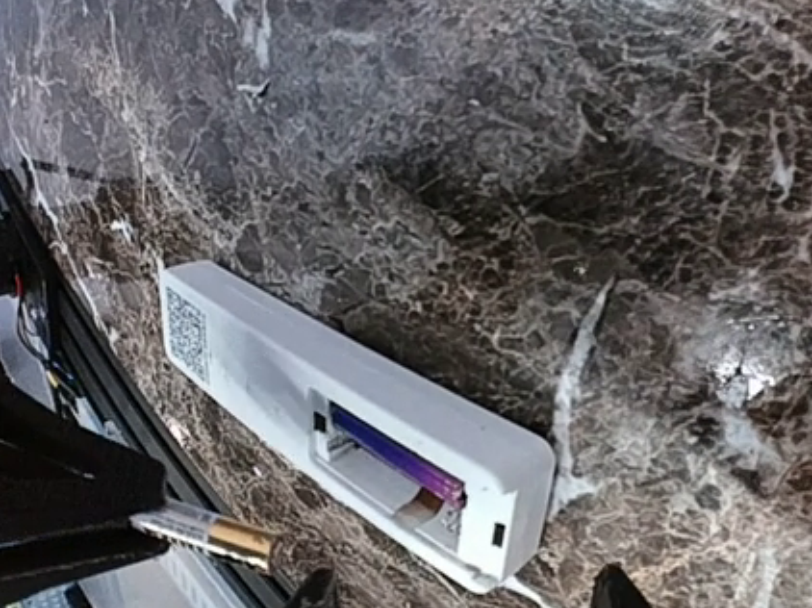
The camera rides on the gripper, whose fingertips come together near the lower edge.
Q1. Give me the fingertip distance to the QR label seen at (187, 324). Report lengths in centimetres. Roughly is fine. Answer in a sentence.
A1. From the fingertips, the distance to the QR label seen at (187, 324) comes to 14 centimeters.

